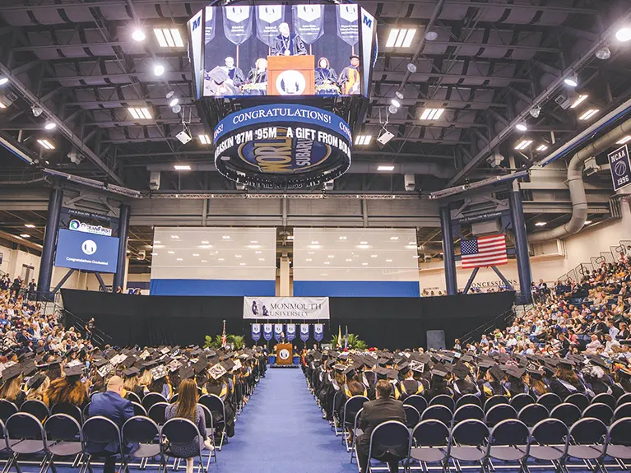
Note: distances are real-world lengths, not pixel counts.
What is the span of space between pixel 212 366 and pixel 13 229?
87.6 ft

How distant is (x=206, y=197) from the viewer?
23.1 meters

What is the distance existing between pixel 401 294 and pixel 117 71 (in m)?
17.2

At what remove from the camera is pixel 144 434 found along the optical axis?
3.90m

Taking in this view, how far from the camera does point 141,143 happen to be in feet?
68.8

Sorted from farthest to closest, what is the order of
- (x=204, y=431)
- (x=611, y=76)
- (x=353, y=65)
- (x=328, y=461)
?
(x=611, y=76) → (x=353, y=65) → (x=328, y=461) → (x=204, y=431)

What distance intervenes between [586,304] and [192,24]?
1763 cm

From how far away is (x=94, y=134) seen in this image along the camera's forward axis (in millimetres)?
18468

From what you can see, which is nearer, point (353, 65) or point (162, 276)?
point (353, 65)

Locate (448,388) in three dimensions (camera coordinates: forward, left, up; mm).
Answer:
(7080, -2207, -2552)

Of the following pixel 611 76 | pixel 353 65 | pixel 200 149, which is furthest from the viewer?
pixel 200 149

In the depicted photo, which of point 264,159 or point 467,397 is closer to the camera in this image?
point 467,397

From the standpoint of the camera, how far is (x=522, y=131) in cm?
1633

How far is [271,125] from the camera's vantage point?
8589 millimetres

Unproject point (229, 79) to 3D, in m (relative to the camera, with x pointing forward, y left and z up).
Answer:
(8.78, 1.87, 3.39)

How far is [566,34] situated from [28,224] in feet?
95.3

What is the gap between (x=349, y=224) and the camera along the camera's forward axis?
24026mm

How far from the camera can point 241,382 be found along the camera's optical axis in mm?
8832

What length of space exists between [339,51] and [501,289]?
18050mm

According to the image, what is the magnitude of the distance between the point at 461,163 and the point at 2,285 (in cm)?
2431

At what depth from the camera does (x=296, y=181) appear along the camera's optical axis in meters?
11.7

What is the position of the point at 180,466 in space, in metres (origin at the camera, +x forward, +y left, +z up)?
(5.16, 1.73, -2.93)

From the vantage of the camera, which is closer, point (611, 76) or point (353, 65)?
point (353, 65)
